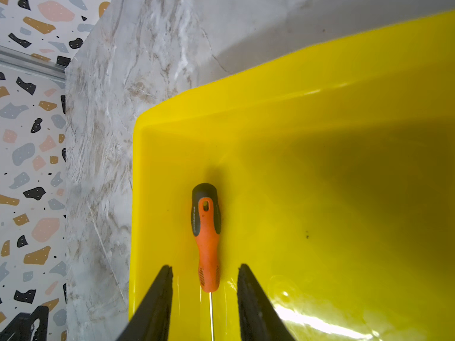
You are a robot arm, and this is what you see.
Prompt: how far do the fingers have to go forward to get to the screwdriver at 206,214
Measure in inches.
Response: 2.5 in

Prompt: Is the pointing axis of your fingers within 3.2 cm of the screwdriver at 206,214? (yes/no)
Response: yes

